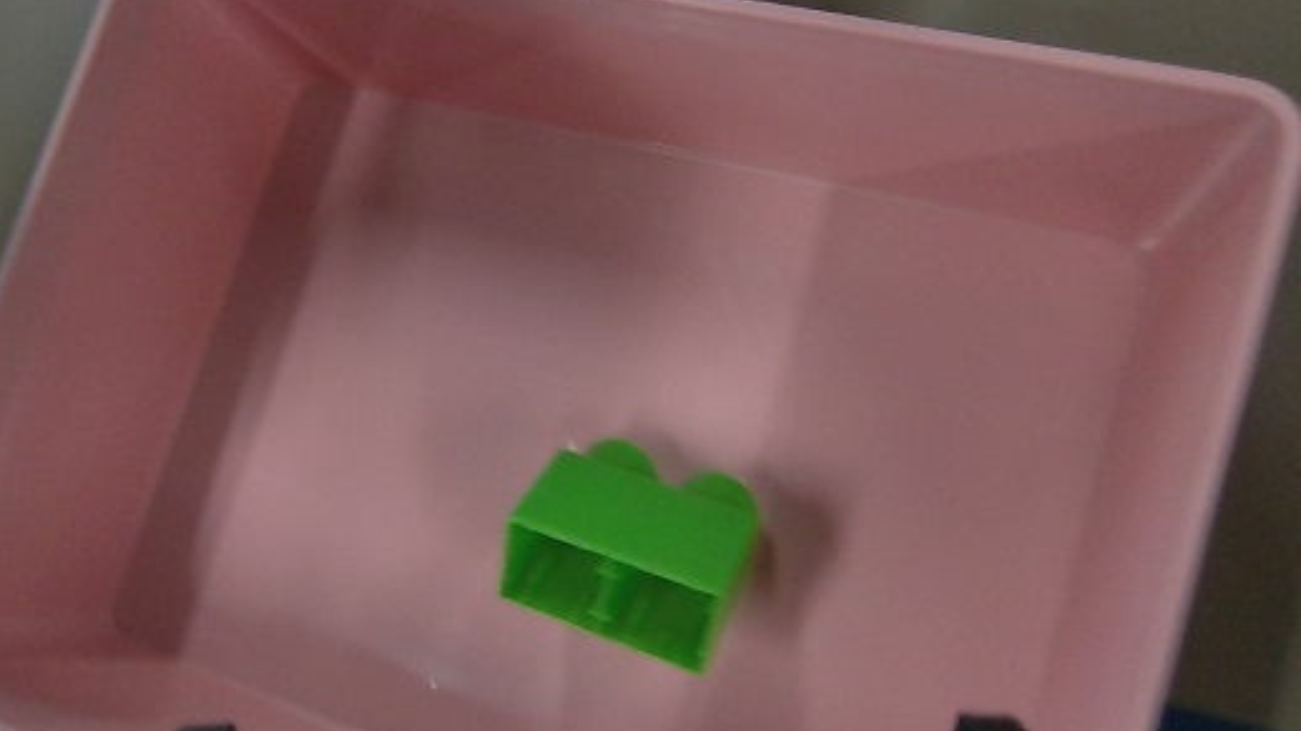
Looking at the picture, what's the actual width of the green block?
2.6 inches
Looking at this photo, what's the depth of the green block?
13.0 inches
